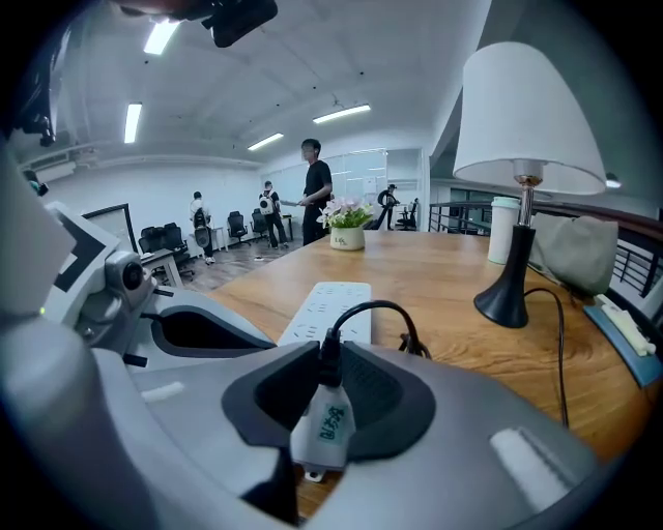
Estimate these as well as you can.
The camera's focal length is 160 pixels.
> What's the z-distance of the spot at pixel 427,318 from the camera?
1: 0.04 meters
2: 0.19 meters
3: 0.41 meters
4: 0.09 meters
2
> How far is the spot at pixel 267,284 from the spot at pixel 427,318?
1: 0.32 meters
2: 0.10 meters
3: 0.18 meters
1
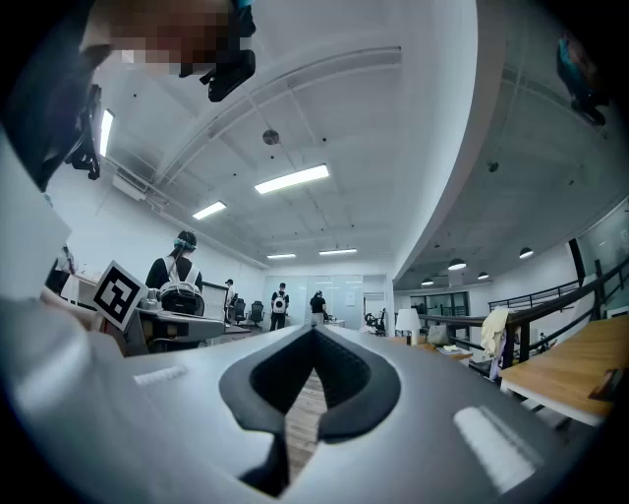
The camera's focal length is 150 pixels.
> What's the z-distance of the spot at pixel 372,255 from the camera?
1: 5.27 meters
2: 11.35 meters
1
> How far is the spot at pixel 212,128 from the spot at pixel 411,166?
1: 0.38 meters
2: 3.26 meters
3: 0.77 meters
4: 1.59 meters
2
